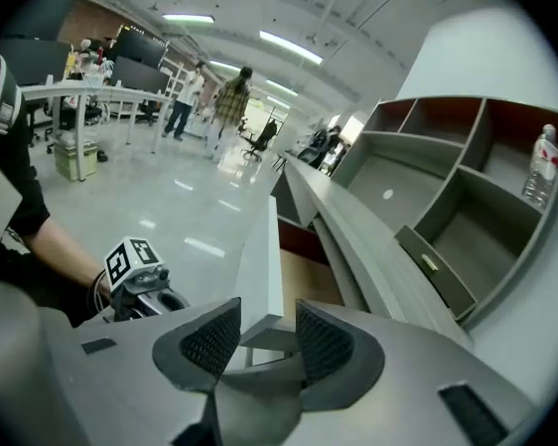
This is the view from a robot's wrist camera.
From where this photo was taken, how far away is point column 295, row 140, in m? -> 4.66
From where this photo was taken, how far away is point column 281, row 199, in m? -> 0.93
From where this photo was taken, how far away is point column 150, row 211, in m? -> 0.96
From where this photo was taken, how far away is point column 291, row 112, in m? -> 4.25
